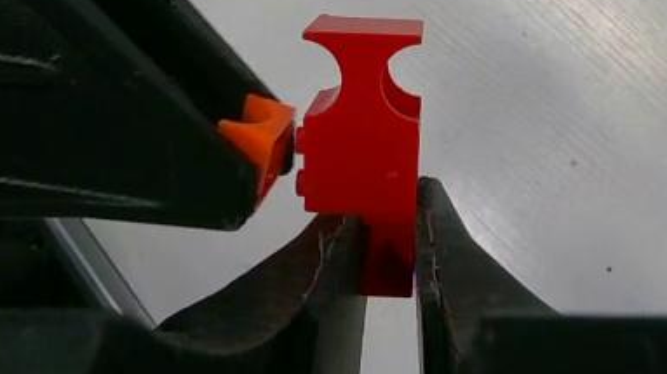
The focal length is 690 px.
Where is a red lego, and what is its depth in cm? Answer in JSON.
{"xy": [361, 126], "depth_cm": 11.9}
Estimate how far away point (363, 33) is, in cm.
11.5
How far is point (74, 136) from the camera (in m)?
0.11
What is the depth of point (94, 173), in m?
0.11
